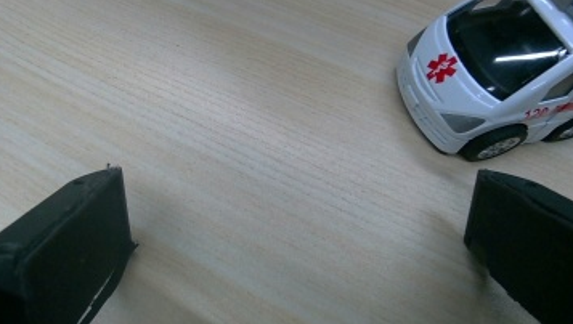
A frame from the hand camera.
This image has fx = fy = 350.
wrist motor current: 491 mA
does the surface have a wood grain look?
yes, it does

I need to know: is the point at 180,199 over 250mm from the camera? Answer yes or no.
no

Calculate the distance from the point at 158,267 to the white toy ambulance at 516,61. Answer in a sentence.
The real-world distance between the point at 158,267 and the white toy ambulance at 516,61 is approximately 108mm.

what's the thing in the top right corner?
a white toy ambulance

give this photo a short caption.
a gripper's two dark jaws reach over a pale wood-grain surface with a toy vehicle nearby.

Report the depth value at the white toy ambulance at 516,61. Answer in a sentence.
The white toy ambulance at 516,61 has a depth from the camera of 91mm.

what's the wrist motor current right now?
491 mA

